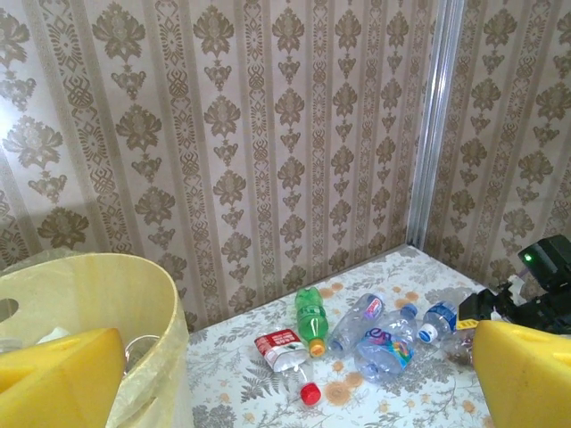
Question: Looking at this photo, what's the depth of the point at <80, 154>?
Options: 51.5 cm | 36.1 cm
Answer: 51.5 cm

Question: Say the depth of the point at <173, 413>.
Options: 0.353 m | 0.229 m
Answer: 0.353 m

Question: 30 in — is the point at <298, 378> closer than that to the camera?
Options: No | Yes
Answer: Yes

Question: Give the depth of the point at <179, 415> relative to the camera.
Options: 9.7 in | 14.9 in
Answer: 14.9 in

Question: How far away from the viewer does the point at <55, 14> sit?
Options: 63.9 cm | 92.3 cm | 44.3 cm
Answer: 44.3 cm

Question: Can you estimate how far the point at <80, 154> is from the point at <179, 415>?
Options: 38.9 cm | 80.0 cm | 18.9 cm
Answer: 38.9 cm

